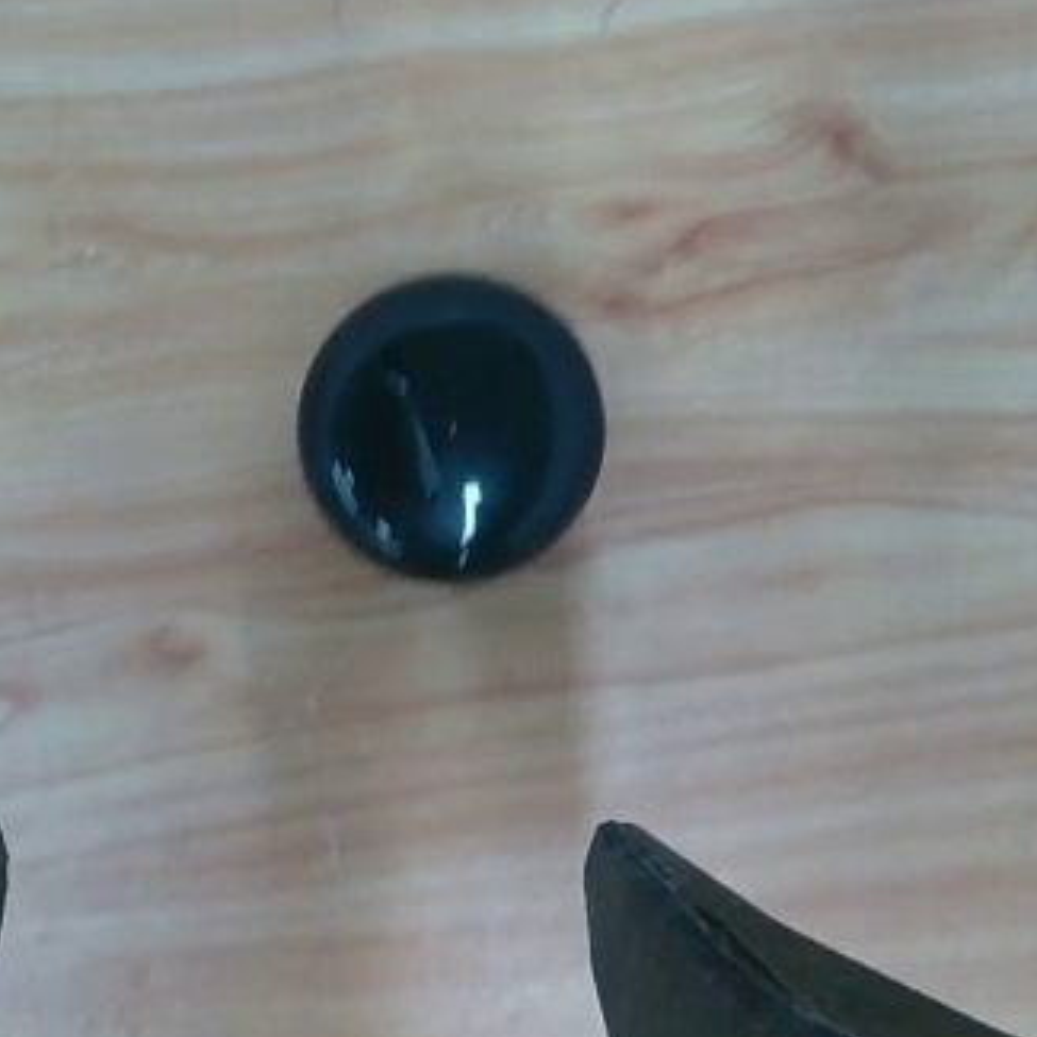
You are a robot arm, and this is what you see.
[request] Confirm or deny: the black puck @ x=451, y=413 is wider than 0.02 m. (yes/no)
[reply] Yes.
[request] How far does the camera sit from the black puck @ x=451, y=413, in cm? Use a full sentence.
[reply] Relative to the camera, the black puck @ x=451, y=413 sits at a depth of 19.4 cm.
